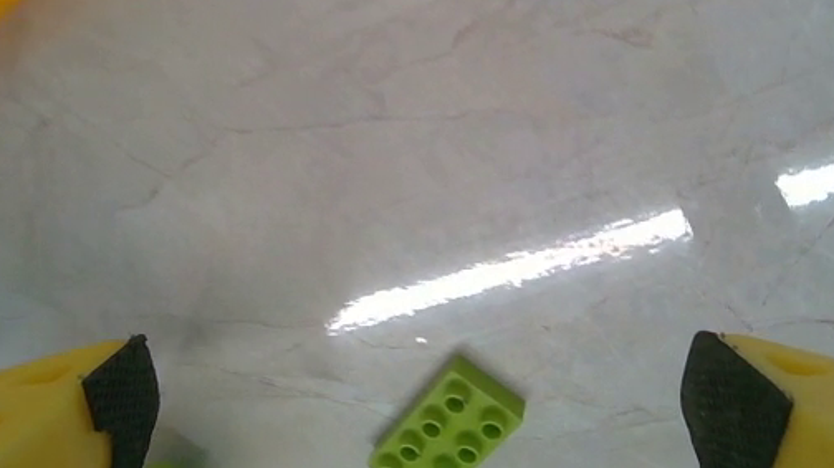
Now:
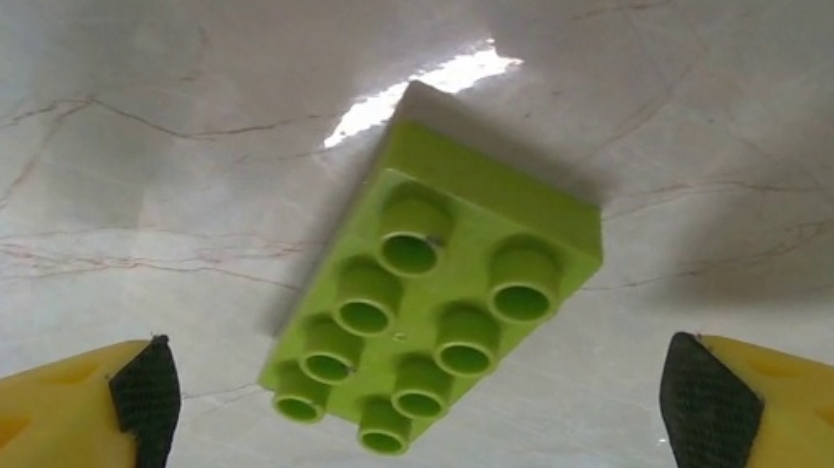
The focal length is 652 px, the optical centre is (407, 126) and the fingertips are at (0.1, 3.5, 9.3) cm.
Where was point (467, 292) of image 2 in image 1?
[471, 427]
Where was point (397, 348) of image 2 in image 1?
[437, 451]
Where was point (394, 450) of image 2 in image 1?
out of view
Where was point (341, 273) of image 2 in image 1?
[424, 411]
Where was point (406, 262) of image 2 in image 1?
[452, 408]
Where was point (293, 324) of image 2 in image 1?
[395, 435]
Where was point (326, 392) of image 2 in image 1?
out of view
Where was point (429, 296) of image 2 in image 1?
[456, 426]
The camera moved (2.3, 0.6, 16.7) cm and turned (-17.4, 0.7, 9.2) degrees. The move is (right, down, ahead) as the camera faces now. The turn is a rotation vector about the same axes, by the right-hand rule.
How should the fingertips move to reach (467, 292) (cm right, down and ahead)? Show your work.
Match in image 1: (471, 427)
Lens distortion: small
Without the rotation = (471, 427) rotated by (17.4, -0.7, -9.2) degrees = (486, 199)
Shift in y = 199 − 292 = -93 px
Pixels from centre = 199 − 126 = 73 px
Depth = (focal length × move down − pixels from centre × move ahead) / shift = (652 × 0.6 − 73 × 16.7) / (-93) = (391.2 − 1219.1) / (-93) = -827.9 / (-93) = 8.9 cm
Right of the camera = (x − centre x) × depth / focal length = (467 − 407) × 8.9 / 652 = 0.8 cm
Down from the camera = (y − centre y) × depth / focal length = (292 − 126) × 8.9 / 652 = 2.3 cm
Offset = (right, down, depth) − fingertips = (0.8, 2.3, 8.9) − (0.1, 3.5, 9.3) = (0.7, -1.2, -0.4) cm
If I closed now, would that point be between the fingertips? maybe
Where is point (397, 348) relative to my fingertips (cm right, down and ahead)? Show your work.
Match in image 1: (437, 451)
Lens distortion: small
Without the rotation = (437, 451) rotated by (17.4, -0.7, -9.2) degrees = (458, 224)
Shift in y = 224 − 348 = -124 px
Pixels from centre = 224 − 126 = 98 px
Depth = (focal length × move down − pixels from centre × move ahead) / shift = (652 × 0.6 − 98 × 16.7) / (-124) = (391.2 − 1636.6) / (-124) = -1245.4 / (-124) = 10.0 cm
Right of the camera = (x − centre x) × depth / focal length = (397 − 407) × 10.0 / 652 = -0.2 cm
Down from the camera = (y − centre y) × depth / focal length = (348 − 126) × 10.0 / 652 = 3.4 cm
Offset = (right, down, depth) − fingertips = (-0.2, 3.4, 10.0) − (0.1, 3.5, 9.3) = (-0.3, -0.1, 0.7) cm
If I closed now, would that point be between the fingertips? maybe
